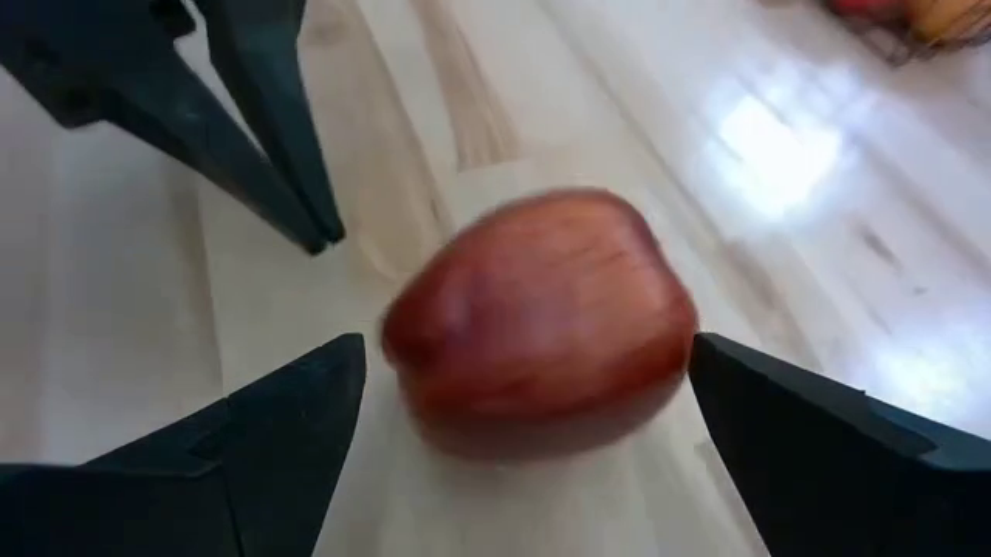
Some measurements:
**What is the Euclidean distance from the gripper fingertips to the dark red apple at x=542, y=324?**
10 millimeters

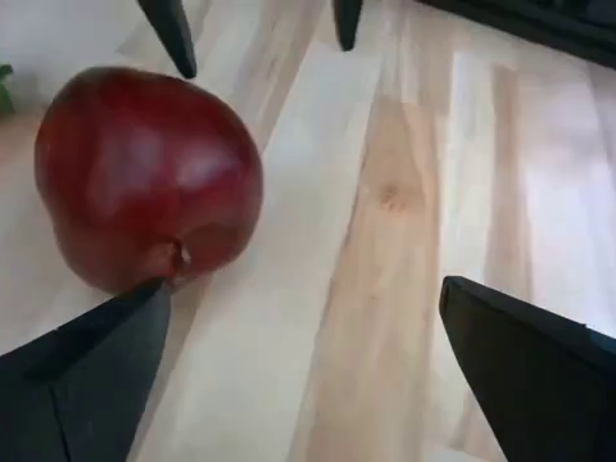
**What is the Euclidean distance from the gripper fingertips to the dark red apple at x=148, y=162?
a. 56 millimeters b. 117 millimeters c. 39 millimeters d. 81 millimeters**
a

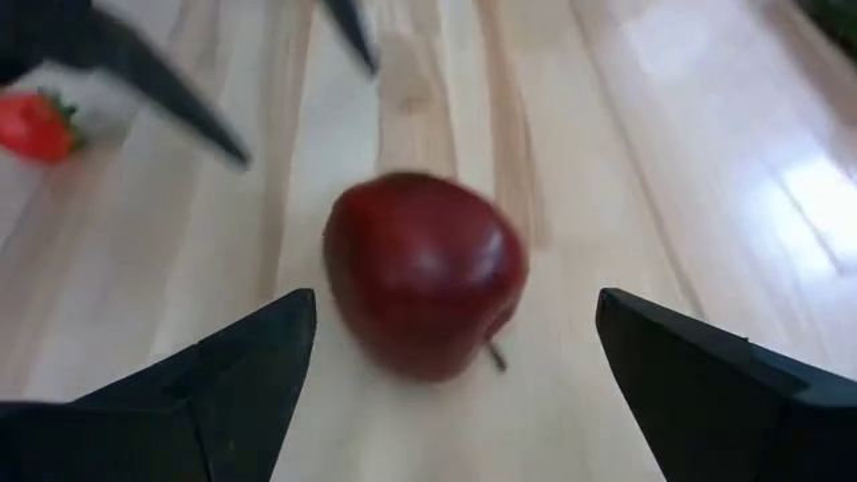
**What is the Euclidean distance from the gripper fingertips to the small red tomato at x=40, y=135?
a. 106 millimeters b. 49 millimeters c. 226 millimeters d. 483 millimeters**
c

